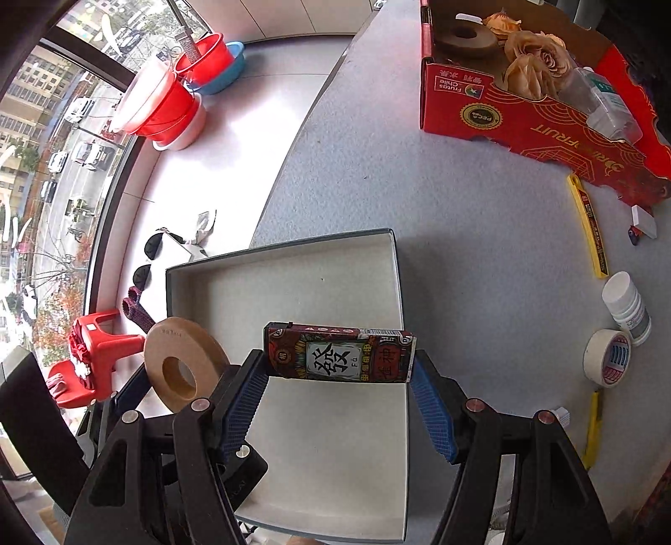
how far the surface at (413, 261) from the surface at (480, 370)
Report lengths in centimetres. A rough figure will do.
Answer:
Approx. 11 cm.
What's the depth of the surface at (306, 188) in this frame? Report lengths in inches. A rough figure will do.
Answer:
Approx. 8 in.
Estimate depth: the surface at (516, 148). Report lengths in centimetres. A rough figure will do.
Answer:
Approx. 16 cm.
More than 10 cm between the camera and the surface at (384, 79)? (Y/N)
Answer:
Y.
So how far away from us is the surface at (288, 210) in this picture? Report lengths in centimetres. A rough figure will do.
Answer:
Approx. 22 cm.
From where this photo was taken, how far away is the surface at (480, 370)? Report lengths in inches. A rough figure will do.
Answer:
Approx. 7 in.
